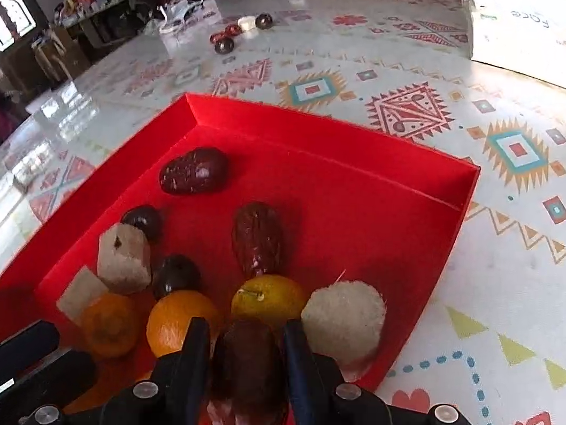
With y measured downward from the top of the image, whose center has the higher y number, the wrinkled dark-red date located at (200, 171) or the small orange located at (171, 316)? the small orange
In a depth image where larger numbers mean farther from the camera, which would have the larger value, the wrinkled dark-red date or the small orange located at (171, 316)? the wrinkled dark-red date
